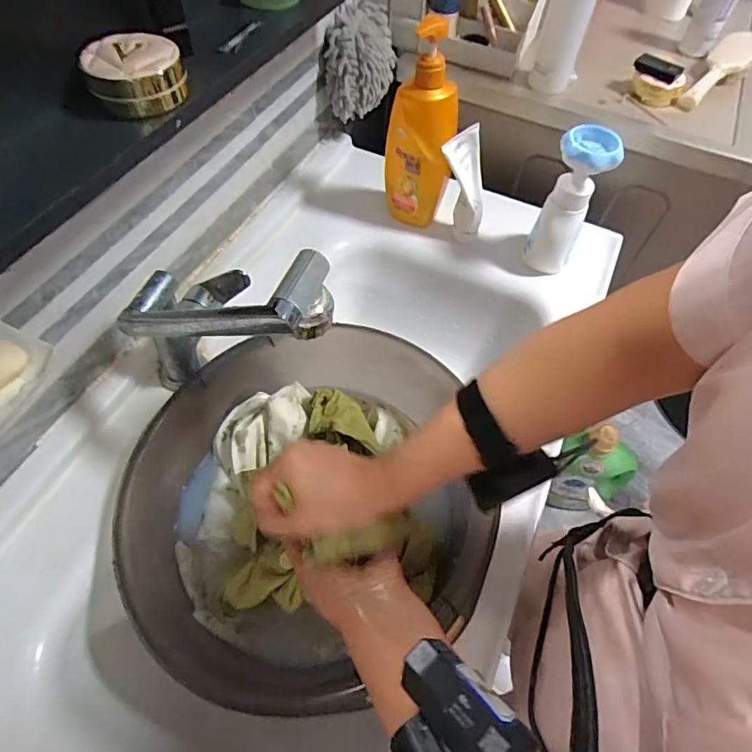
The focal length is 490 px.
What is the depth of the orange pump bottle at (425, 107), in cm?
66.2
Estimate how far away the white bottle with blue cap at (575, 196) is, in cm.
66.3
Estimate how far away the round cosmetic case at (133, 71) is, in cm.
38.2
